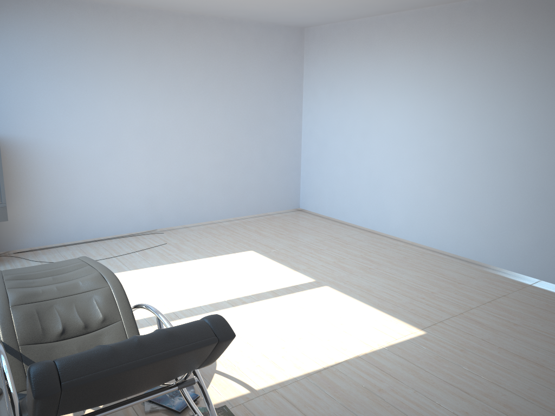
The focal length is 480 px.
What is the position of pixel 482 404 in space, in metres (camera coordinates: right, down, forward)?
(1.27, 1.22, 2.99)

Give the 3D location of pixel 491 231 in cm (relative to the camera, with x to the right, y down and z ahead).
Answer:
(240, 26, 539)

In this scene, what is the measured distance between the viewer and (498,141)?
5.21 metres

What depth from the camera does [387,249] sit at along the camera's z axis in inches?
239

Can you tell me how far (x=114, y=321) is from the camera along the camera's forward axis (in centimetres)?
286

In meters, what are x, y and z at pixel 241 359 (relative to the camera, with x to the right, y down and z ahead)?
(-0.26, 1.09, 3.46)

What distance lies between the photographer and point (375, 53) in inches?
254

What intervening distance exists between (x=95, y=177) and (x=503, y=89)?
16.0 feet

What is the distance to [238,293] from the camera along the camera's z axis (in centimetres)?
464

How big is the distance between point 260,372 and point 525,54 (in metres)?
4.08

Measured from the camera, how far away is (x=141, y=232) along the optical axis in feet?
21.6

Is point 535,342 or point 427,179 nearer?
point 535,342

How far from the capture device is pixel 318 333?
152 inches

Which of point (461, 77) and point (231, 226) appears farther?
point (231, 226)

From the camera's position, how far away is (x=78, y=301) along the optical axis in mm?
2888

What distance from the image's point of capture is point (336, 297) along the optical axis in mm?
4578

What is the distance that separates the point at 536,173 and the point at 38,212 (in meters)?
5.60

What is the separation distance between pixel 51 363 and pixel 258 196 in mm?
6067

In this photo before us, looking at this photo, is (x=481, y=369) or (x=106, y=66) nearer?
(x=481, y=369)

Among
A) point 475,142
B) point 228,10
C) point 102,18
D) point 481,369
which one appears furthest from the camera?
point 228,10

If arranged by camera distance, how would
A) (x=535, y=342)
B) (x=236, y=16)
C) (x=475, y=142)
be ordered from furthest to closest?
(x=236, y=16) → (x=475, y=142) → (x=535, y=342)

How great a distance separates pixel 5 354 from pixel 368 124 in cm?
547

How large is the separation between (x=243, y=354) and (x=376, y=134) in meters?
4.04
